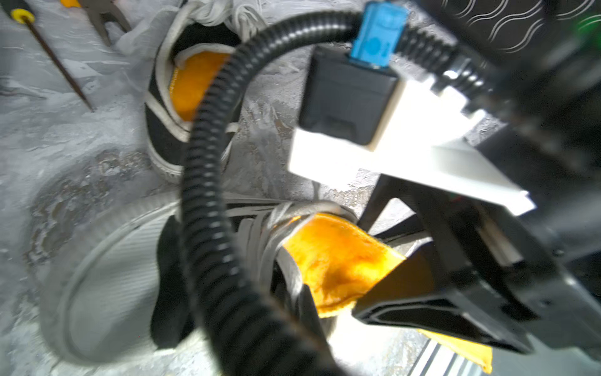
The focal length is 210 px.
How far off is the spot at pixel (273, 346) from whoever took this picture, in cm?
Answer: About 3.6 centimeters.
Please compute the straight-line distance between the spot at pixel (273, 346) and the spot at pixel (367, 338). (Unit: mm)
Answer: About 284 millimeters.
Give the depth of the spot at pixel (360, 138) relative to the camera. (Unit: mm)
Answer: About 74 millimeters.
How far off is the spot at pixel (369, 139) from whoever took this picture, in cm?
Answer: About 7.4 centimeters.
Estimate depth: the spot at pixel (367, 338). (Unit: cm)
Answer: About 25.5 centimeters.
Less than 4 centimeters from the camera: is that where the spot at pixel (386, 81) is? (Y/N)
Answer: N.
